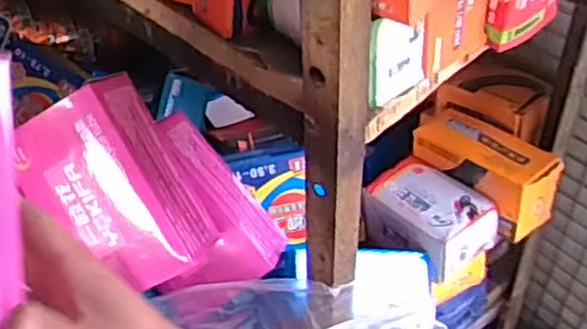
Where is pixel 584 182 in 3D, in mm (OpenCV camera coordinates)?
(288, 18, 758)

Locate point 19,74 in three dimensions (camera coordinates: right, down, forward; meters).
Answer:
(-0.268, -0.089, 0.686)

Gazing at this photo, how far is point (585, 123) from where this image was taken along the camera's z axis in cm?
71.9

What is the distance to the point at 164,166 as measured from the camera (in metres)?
0.57

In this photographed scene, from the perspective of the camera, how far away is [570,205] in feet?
2.59

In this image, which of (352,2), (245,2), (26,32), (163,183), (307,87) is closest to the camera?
(352,2)

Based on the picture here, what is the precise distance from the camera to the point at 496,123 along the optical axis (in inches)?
27.94

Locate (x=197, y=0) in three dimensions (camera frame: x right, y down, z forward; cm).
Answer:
(-6.9, -11.8, 51.8)

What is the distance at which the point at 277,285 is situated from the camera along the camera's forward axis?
1.924 ft

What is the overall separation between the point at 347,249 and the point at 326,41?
0.611 ft

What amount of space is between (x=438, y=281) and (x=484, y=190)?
0.09 meters

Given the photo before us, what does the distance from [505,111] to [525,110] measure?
19 millimetres

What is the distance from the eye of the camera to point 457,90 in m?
0.73

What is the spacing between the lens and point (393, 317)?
531mm

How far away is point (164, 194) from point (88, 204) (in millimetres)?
59

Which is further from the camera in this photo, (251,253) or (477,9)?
(251,253)

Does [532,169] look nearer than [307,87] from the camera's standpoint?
No

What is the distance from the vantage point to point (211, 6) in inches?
19.81

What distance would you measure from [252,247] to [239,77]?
176 millimetres

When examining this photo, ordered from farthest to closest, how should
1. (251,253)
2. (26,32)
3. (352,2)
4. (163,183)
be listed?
(26,32) → (251,253) → (163,183) → (352,2)

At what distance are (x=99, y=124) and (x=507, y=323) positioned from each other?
575mm

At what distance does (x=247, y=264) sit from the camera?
0.62 metres

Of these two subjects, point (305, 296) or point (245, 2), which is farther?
point (305, 296)
